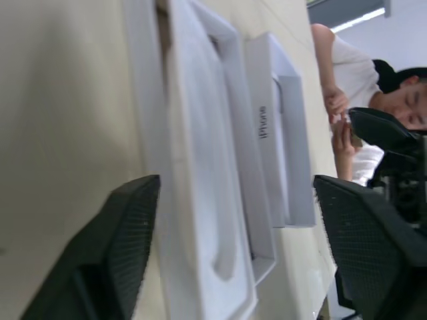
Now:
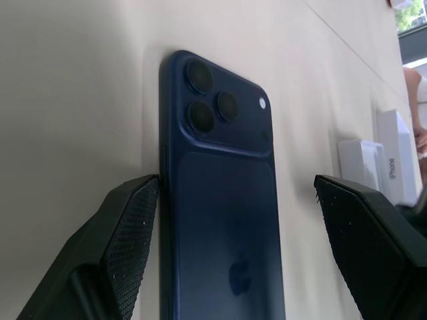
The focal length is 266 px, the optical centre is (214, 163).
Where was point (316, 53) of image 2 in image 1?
out of view
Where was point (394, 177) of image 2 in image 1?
[266, 134]
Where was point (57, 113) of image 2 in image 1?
out of view
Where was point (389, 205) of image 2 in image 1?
on the gripper
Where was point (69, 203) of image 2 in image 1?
out of view
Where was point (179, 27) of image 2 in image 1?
out of view
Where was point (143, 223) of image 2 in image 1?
on the gripper
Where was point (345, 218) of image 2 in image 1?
on the gripper
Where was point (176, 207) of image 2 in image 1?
out of view
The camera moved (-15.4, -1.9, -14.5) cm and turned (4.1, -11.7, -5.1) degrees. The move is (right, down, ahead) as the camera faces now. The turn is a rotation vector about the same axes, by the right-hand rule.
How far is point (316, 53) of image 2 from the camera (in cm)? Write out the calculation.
In image 1: out of view, so can't triangulate
Depth by eye ≈ 23.1 cm
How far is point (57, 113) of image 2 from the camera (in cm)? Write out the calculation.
In image 1: out of view, so can't triangulate
Depth by eye ≈ 8.0 cm
